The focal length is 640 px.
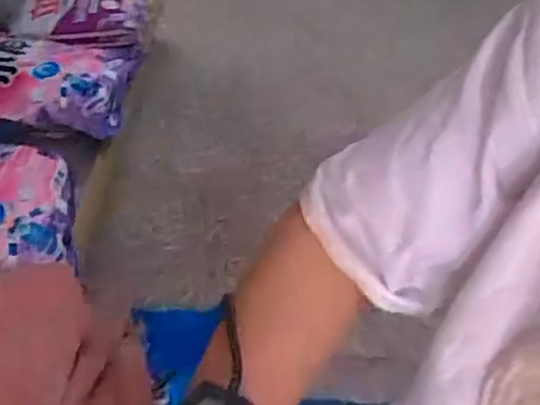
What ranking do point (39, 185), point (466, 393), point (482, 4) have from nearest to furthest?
1. point (466, 393)
2. point (39, 185)
3. point (482, 4)

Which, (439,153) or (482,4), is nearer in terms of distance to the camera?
(439,153)

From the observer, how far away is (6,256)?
0.77 meters

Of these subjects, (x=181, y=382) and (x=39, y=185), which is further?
(x=39, y=185)

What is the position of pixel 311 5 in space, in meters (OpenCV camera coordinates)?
(0.127, -0.609, 1.974)

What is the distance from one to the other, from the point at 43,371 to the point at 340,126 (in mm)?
1240

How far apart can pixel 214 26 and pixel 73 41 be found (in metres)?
0.76

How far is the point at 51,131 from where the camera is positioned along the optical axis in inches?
39.27

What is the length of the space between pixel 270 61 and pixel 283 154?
0.38 metres

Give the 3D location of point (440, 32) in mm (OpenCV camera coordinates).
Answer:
(518, -528, 2036)

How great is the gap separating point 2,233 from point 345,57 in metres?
1.05

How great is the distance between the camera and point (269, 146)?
128.3 cm

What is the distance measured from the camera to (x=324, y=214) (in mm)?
383

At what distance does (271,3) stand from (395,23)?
0.38m

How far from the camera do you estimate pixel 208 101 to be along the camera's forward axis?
58.56 inches

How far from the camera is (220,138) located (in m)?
1.48

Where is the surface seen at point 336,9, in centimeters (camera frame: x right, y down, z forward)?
(20.5, -60.4, 200.4)

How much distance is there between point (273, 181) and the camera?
1263mm

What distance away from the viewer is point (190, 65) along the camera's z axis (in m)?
1.48

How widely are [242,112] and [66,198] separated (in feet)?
2.23

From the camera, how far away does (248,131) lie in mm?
1507

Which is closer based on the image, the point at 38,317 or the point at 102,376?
the point at 102,376

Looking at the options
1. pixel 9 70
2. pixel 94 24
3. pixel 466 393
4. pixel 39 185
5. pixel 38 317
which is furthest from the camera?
pixel 94 24
